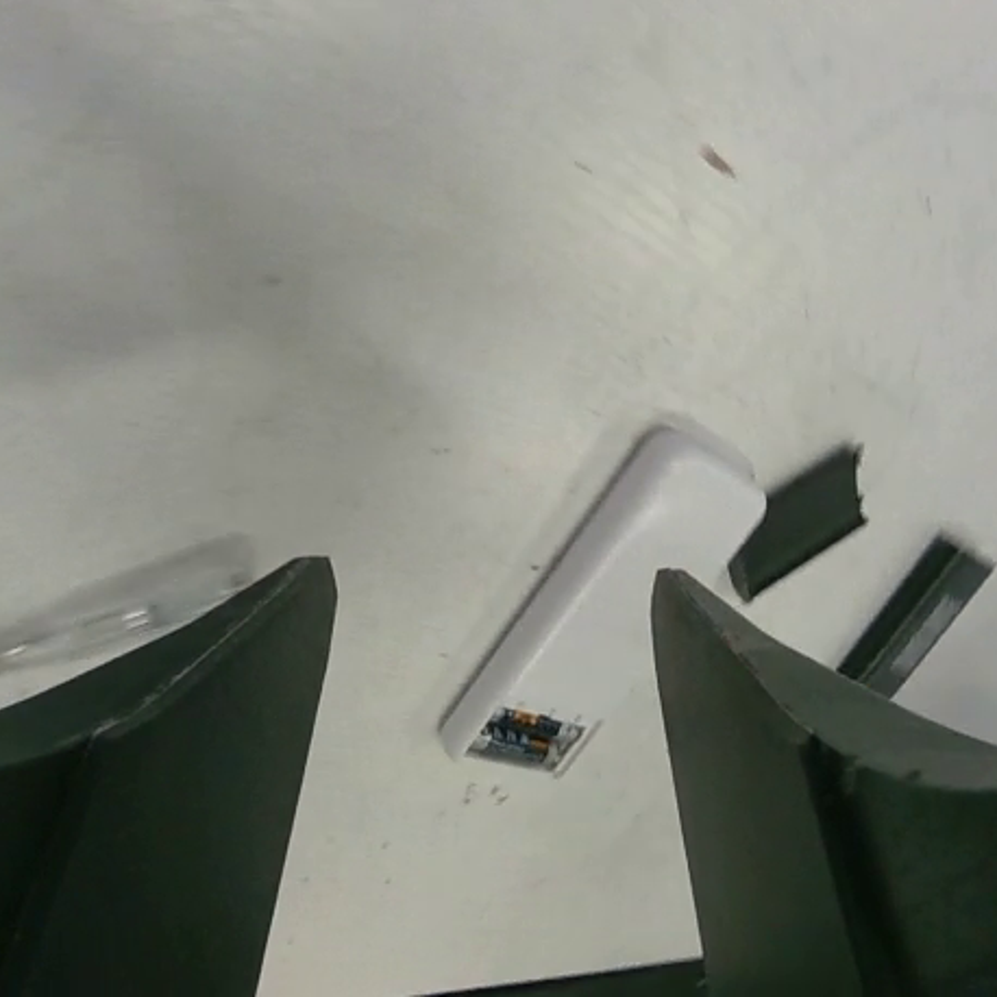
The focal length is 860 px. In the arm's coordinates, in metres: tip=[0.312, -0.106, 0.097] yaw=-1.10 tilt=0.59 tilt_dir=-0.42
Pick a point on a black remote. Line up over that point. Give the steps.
Black remote: at (915, 612)
Where the gripper would land: (344, 398)
Error right in the image ≈ 0.237 m
Error up in the image ≈ -0.147 m
Image right, in the arm's axes = (cos(yaw), sin(yaw)) = (cos(-1.10), sin(-1.10)) = (0.454, -0.891)
Image up, in the arm's axes = (-sin(yaw), cos(yaw)) = (0.891, 0.454)
Move = error right * image right + error up * image up = 0.237 * (0.454, -0.891) + (-0.147) * (0.891, 0.454) = (-0.023, -0.278) m
New position = tip + move = (0.312, -0.106) + (-0.023, -0.278) = (0.289, -0.384) m
Length of the move = sqrt((-0.023)^2 + (-0.278)^2) = 0.279 m
Lined up before the move (within 0.02 m)? 0.279 >= 0.02, so no
